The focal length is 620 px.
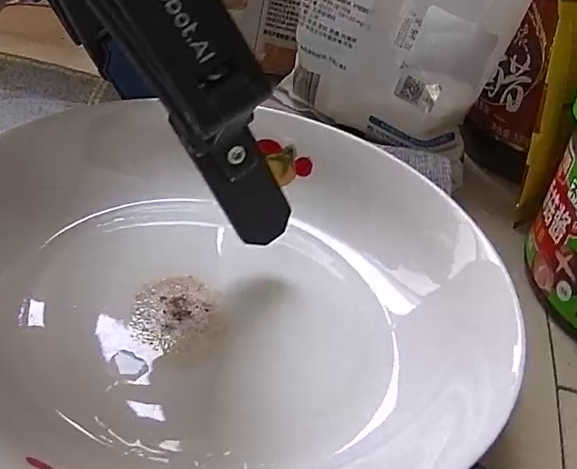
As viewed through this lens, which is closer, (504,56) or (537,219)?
(537,219)

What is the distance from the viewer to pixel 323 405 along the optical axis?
6.17 inches

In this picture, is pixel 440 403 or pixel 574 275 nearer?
pixel 440 403

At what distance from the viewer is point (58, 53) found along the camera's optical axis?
359 millimetres

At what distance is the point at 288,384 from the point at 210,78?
3.16 inches

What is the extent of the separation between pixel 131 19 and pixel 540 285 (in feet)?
0.629

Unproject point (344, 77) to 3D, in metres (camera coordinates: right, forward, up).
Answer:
(0.028, 0.305, 0.078)

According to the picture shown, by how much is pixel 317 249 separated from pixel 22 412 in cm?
10.5

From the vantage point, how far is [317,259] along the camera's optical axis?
0.199 m

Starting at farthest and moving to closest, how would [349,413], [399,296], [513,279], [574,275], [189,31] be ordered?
[513,279] → [574,275] → [399,296] → [349,413] → [189,31]

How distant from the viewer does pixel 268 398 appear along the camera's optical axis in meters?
0.157

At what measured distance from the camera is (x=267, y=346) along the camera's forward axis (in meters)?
0.170

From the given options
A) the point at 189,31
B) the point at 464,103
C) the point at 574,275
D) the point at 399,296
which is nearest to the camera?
the point at 189,31

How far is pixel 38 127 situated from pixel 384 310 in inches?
4.86

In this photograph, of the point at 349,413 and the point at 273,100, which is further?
the point at 273,100

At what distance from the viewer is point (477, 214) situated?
289 mm

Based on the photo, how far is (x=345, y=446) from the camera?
0.147m

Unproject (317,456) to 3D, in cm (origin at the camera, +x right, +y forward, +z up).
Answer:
(0.7, 14.5, -5.3)

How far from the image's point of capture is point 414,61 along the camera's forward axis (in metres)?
0.284

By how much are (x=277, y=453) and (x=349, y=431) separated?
1.9 centimetres

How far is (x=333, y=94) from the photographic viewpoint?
31.5 cm

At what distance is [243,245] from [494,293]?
80mm

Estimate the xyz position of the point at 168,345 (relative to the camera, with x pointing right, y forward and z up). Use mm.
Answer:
(-32, 166, -30)
